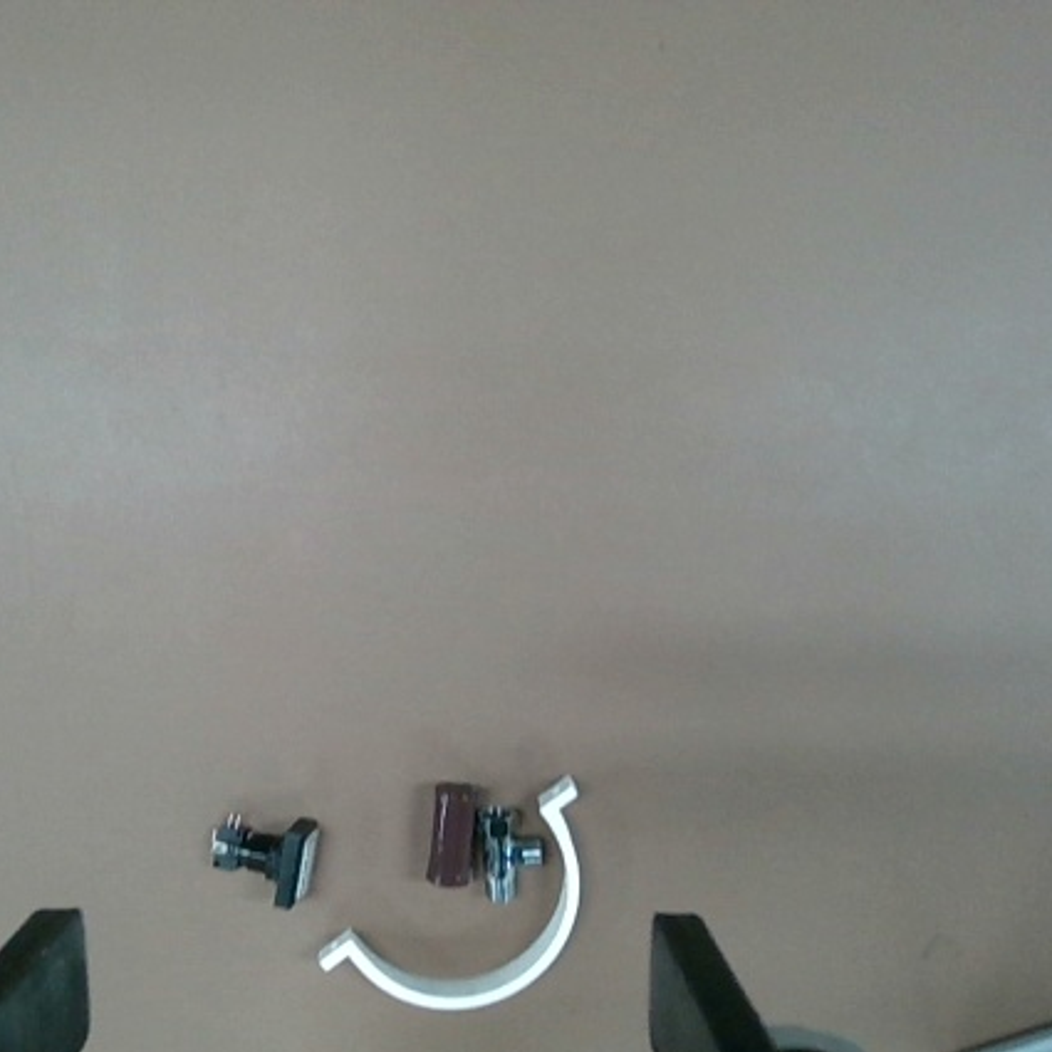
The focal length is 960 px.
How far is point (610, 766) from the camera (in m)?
0.620
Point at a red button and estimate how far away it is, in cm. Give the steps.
Pixel: (454, 837)
Edge pixels: (451, 888), (460, 782)
Apparent size = sqrt((460 - 451)^2 + (888 - 782)^2) = 106 px
Physical size ≈ 6.7 cm
Depth = focal length * physical size / apparent size = 960 * 6.7 / 106 = 60.7 cm
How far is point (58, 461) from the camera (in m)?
0.596
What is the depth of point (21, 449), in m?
0.595
